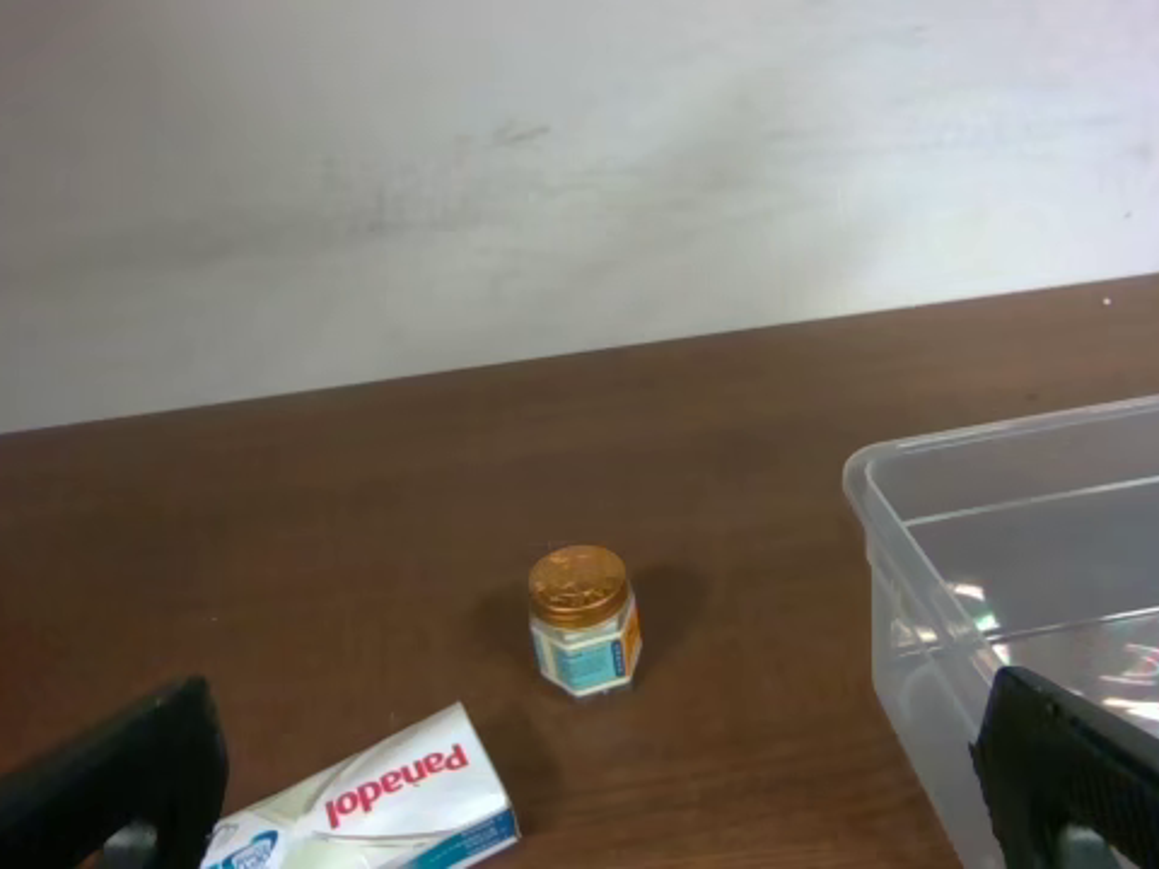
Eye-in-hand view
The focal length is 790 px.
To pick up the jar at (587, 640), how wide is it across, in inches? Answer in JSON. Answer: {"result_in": 1.7}
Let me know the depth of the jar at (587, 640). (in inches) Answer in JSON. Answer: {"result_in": 12.1}
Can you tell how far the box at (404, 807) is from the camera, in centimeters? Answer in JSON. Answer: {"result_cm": 25.9}
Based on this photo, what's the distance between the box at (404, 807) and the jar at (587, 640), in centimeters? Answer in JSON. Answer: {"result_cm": 8.8}
